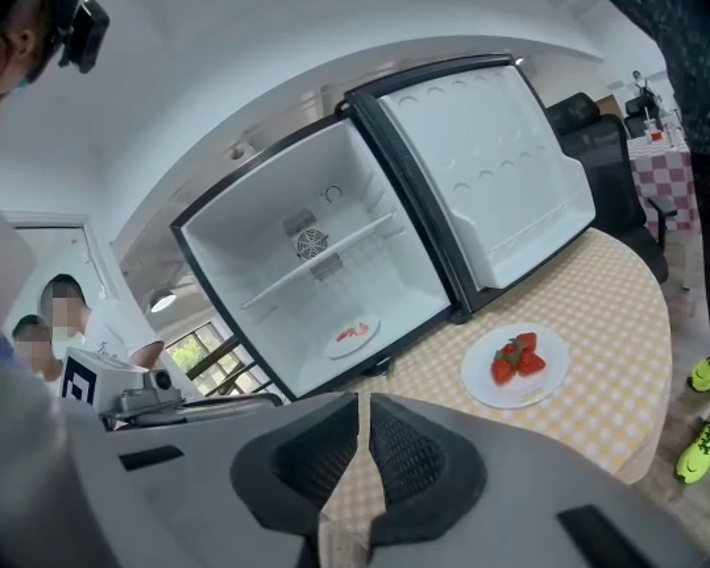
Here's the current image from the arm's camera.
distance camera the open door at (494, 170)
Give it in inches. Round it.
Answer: 11 in
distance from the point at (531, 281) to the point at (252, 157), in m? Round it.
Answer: 0.61 m
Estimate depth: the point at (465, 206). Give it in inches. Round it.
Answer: 12 in
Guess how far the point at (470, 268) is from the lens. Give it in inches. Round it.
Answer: 13 in
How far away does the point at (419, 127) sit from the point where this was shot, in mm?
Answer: 277 mm
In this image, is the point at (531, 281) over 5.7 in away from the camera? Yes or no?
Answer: yes
